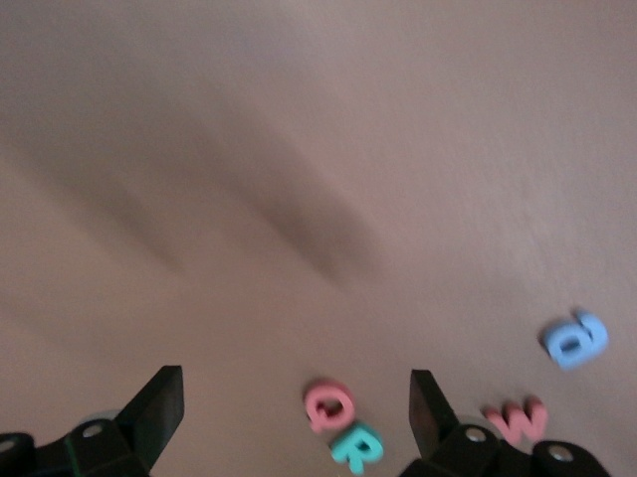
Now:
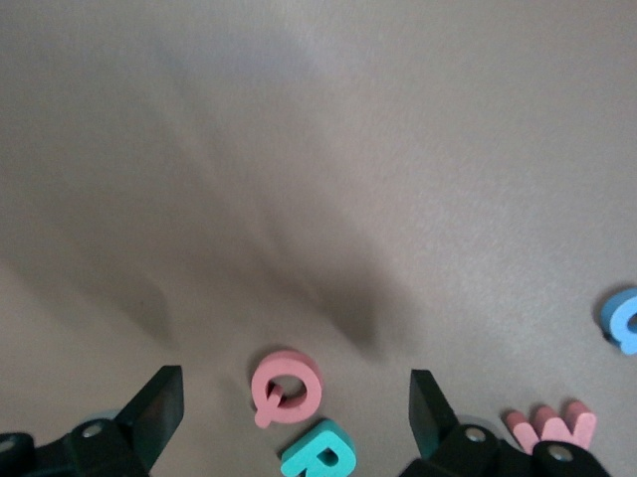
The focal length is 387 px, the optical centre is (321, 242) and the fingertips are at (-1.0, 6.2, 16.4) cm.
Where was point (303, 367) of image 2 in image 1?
[339, 391]
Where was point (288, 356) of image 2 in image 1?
[327, 384]
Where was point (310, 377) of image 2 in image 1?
[344, 398]
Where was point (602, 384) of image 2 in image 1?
[549, 389]
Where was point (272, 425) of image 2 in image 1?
[323, 430]
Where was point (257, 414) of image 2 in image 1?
[312, 424]
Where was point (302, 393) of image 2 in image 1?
[340, 409]
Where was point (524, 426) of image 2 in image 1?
[498, 419]
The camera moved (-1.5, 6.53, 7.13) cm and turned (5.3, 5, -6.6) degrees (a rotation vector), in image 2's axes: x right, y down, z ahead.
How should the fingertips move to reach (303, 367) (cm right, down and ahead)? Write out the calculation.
Match in image 1: (339, 391)
Lens distortion: small
Corrected for the turn = (339, 391) rotated by (-5.3, -5, 6.6) degrees = (285, 433)
Parallax in y = 433 − 367 = 66 px
Pixels from centre = 433 − 242 = 191 px
Depth = (focal length × move down − pixels from centre × move ahead) ÷ parallax = (387 × 6.53 − 191 × 7.13) ÷ 66 = (2527.11 − 1361.83) ÷ 66 = 1165.28 ÷ 66 = 17.7 cm
Right of the camera = (x − centre x) × depth ÷ focal length = (303 − 321) × 17.7 ÷ 387 = -0.8 cm
Down from the camera = (y − centre y) × depth ÷ focal length = (367 − 242) × 17.7 ÷ 387 = 5.7 cm
Offset = (right, down, depth) − fingertips = (-0.8, 5.7, 17.7) − (-1.0, 6.2, 16.4) = (0.2, -0.5, 1.3) cm
Would closing now pinch that exact spot? maybe
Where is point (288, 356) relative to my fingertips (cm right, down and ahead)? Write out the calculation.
Match in image 1: (327, 384)
Lens distortion: small
Corrected for the turn = (327, 384) rotated by (-5.3, -5, 6.6) degrees = (274, 425)
Parallax in y = 425 − 356 = 69 px
Pixels from centre = 425 − 242 = 183 px
Depth = (focal length × move down − pixels from centre × move ahead) ÷ parallax = (387 × 6.53 − 183 × 7.13) ÷ 69 = (2527.11 − 1304.79) ÷ 69 = 1222.32 ÷ 69 = 17.7 cm
Right of the camera = (x − centre x) × depth ÷ focal length = (288 − 321) × 17.7 ÷ 387 = -1.5 cm
Down from the camera = (y − centre y) × depth ÷ focal length = (356 − 242) × 17.7 ÷ 387 = 5.2 cm
Offset = (right, down, depth) − fingertips = (-1.5, 5.2, 17.7) − (-1.0, 6.2, 16.4) = (-0.5, -1.0, 1.3) cm
Would closing now pinch that exact spot? maybe
